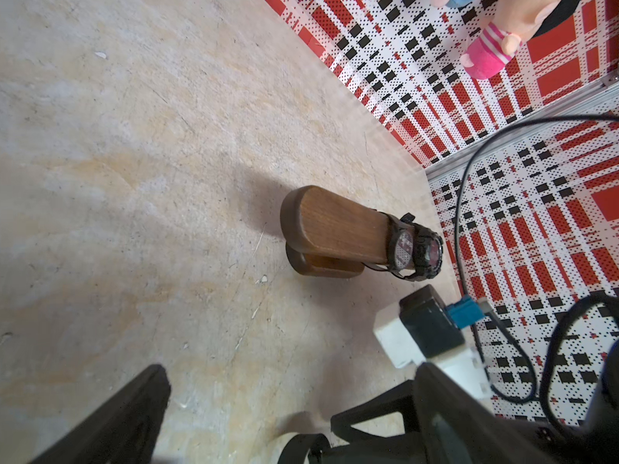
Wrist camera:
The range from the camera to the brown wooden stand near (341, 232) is 8.6 in.
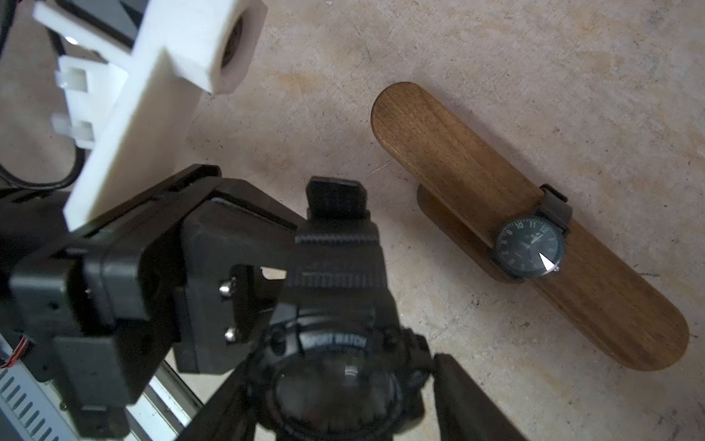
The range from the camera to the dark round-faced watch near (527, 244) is 7.6 in.
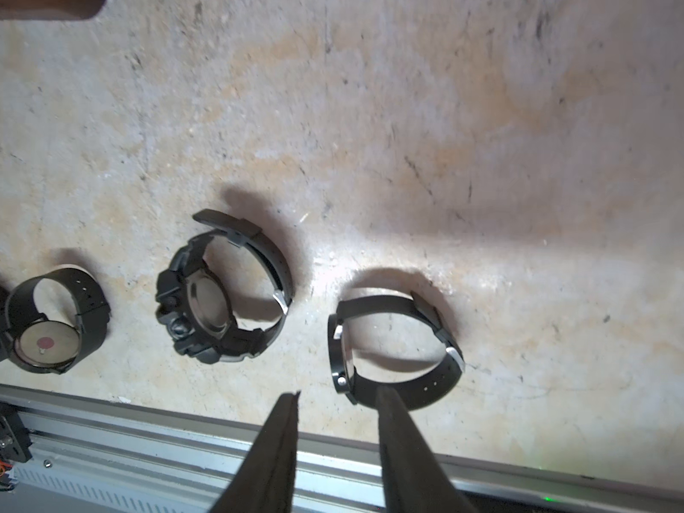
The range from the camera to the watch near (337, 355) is 5.9 in.
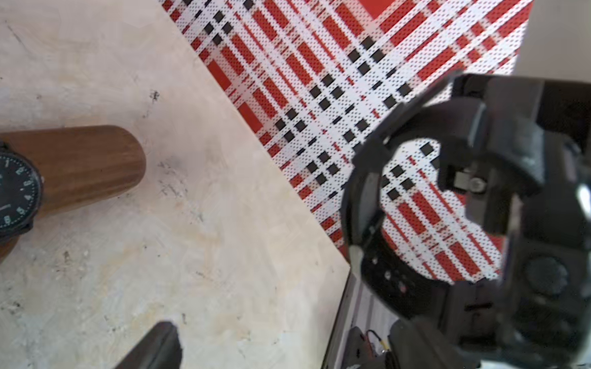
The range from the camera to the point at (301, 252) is 21.8 in.
